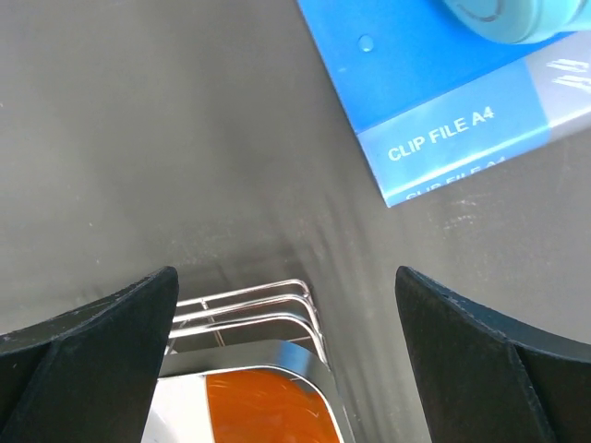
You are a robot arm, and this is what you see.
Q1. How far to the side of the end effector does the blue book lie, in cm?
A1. right by 7.8 cm

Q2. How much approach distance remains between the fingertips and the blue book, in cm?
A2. 7.9 cm

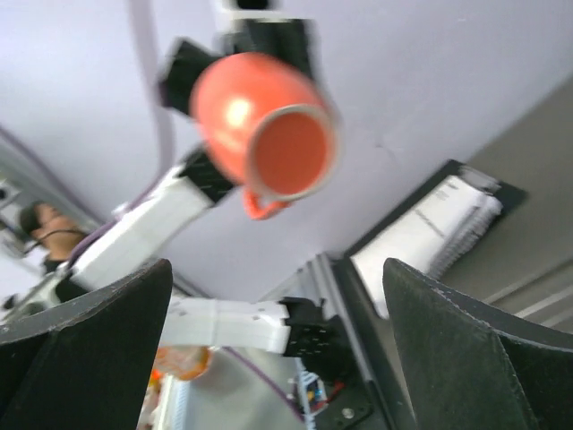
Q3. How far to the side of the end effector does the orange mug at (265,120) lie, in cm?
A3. left by 0.7 cm

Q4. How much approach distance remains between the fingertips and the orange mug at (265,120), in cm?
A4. 7.1 cm

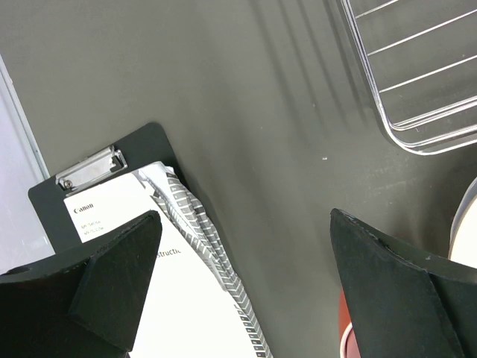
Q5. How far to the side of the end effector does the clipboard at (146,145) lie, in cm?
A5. left by 10.6 cm

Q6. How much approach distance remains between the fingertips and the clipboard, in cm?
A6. 14.8 cm

